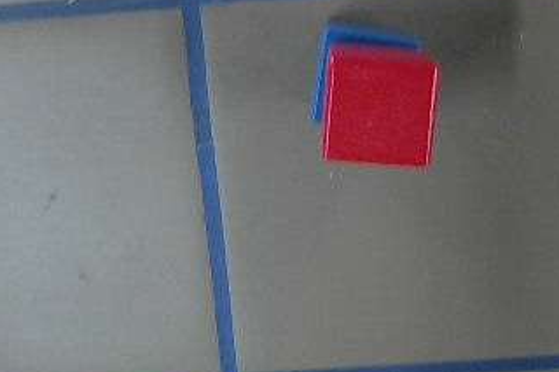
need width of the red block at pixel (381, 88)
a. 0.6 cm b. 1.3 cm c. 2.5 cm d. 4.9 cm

d.

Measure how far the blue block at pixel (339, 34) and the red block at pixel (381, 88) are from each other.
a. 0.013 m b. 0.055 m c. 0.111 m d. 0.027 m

b.

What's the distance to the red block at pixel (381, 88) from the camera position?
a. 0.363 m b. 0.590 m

a.

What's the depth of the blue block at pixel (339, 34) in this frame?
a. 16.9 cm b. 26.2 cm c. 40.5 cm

c.

